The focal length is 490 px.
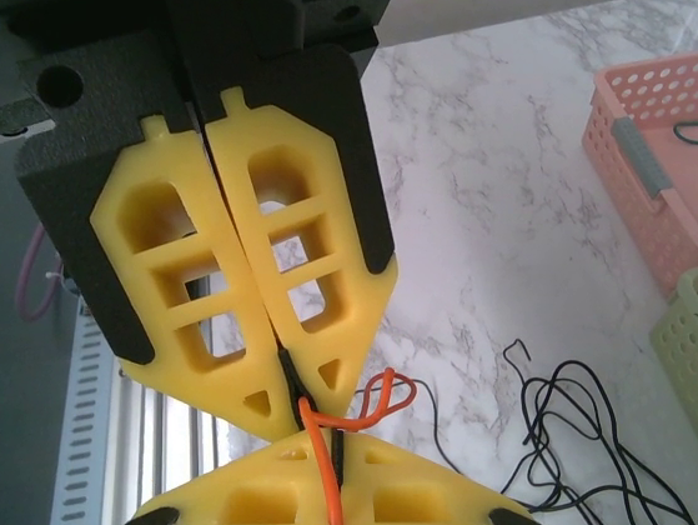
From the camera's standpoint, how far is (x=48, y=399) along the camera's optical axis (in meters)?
0.419

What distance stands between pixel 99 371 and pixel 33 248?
0.173 meters

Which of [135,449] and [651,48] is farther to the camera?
[651,48]

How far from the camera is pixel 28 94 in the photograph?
0.085 meters

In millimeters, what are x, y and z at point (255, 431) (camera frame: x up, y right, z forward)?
(-33, -19, 96)

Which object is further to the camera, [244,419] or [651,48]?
[651,48]

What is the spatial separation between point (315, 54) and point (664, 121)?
0.543 m

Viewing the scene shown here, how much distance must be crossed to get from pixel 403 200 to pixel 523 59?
0.258 metres

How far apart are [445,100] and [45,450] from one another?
0.527 m

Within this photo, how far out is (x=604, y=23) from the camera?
0.619 metres

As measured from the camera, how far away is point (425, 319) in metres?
0.425

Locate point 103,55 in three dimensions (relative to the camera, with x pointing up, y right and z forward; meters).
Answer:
(0.032, -0.038, 0.074)

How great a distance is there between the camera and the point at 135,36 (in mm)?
75

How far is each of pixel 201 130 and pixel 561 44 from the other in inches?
25.20

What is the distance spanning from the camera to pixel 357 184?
0.089 meters

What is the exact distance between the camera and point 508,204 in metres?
0.482

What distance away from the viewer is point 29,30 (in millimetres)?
71

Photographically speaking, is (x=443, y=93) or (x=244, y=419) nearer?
(x=244, y=419)

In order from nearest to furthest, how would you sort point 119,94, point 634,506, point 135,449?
point 119,94 < point 634,506 < point 135,449

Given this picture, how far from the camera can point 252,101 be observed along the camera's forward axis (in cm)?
8.0

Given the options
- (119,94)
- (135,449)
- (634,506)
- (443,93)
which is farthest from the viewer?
(443,93)

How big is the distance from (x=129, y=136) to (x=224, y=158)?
0.049 feet

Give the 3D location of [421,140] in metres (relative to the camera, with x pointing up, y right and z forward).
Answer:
(0.132, 0.078, 0.539)
